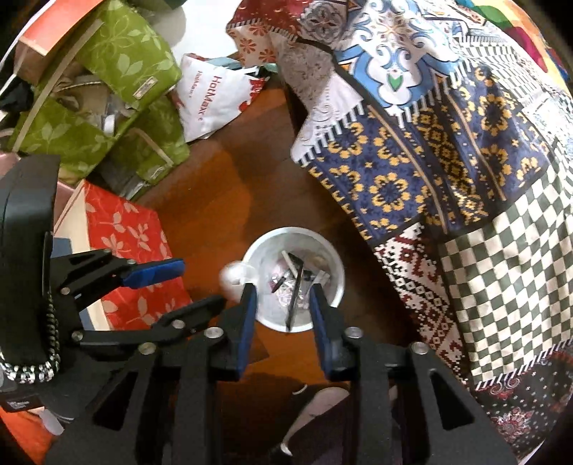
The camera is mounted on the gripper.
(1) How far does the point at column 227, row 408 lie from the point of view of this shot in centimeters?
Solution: 52.5 cm
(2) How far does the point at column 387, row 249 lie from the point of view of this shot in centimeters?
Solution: 22.9 cm
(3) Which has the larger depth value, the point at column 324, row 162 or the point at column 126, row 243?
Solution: the point at column 126, row 243
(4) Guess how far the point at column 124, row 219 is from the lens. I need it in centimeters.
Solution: 50.0 cm
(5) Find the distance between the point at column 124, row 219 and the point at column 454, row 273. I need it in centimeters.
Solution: 68.9 cm
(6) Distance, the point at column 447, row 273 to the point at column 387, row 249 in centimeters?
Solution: 7.7 cm
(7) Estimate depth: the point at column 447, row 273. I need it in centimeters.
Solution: 17.0 cm
